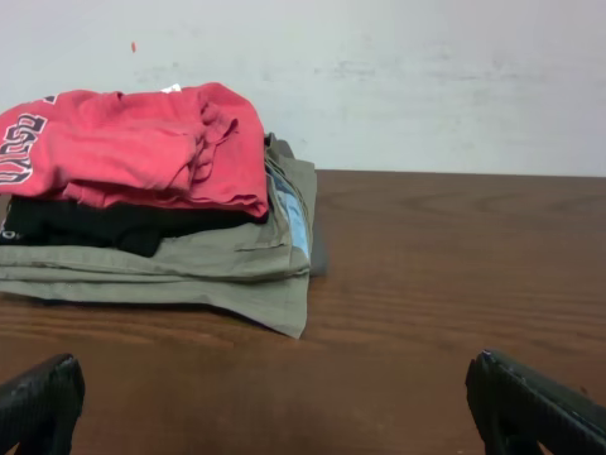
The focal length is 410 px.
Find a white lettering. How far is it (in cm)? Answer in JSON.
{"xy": [9, 159], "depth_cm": 33.8}
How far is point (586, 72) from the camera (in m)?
0.54
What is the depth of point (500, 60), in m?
0.53
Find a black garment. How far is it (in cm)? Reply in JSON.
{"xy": [86, 226], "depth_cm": 32.8}
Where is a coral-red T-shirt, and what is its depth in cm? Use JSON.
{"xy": [123, 139], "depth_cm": 34.2}
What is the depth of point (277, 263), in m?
0.34
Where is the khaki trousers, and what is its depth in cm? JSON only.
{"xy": [173, 258], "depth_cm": 33.5}
